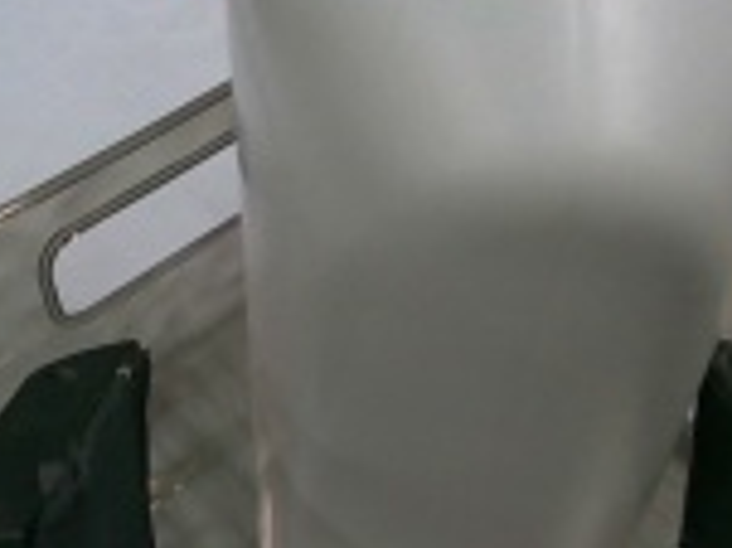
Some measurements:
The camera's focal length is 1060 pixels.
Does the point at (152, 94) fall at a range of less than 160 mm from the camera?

No

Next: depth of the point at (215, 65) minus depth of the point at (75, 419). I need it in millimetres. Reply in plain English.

Depth difference is 293 mm.

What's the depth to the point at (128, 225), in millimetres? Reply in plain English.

Close to 322 mm.

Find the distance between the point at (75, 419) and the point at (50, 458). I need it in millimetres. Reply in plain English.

roughly 7 mm

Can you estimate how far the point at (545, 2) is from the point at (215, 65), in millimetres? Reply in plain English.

Estimated: 331 mm.

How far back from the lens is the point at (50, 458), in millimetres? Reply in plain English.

The depth is 78 mm.

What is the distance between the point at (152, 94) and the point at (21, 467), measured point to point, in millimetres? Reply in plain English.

I get 303 mm.

